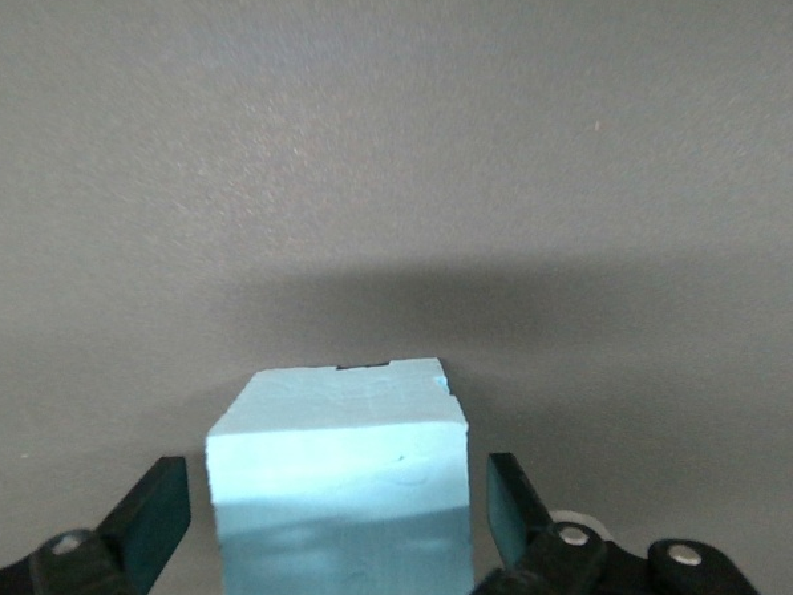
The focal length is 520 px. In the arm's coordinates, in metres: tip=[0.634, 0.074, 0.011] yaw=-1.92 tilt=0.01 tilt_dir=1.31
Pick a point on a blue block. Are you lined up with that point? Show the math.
Blue block: at (336, 466)
Spot straight below the gripper: (339, 488)
Offset right in the picture ≈ 0.003 m
Offset up in the picture ≈ 0.027 m
Picture right, in the arm's axes = (cos(yaw), sin(yaw)) = (cos(-1.92), sin(-1.92)) = (-0.342, -0.940)
Picture up, in the arm's axes = (-sin(yaw), cos(yaw)) = (0.940, -0.342)
Move = offset right × picture right + offset up × picture up = 0.003 × (-0.342, -0.940) + 0.027 × (0.940, -0.342) = (0.024, -0.012) m
Goal = tip + move = (0.634, 0.074) + (0.024, -0.012) = (0.658, 0.062) m
Distance to move = √(0.024² + (-0.012)²) = 0.027 m
Lined up (within 0.02 m)? 0.027 ≥ 0.02, so no
